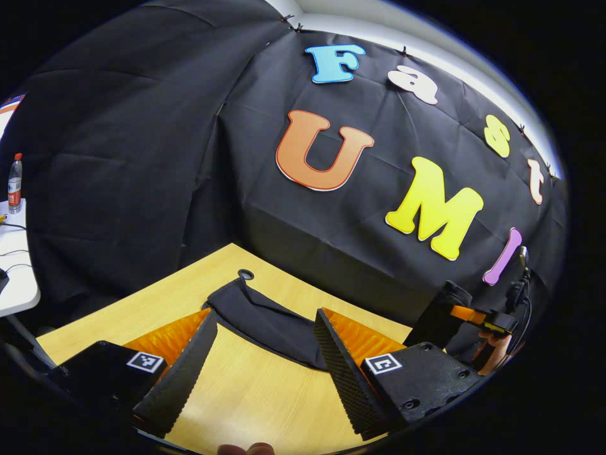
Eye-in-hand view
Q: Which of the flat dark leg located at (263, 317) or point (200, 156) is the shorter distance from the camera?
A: the flat dark leg located at (263, 317)
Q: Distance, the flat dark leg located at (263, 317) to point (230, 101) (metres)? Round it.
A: ~0.88 metres
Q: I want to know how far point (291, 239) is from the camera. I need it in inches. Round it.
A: ~29 inches
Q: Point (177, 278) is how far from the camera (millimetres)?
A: ~437 millimetres
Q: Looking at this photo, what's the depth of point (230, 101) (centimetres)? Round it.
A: ~64 centimetres
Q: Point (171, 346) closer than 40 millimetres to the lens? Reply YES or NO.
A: NO
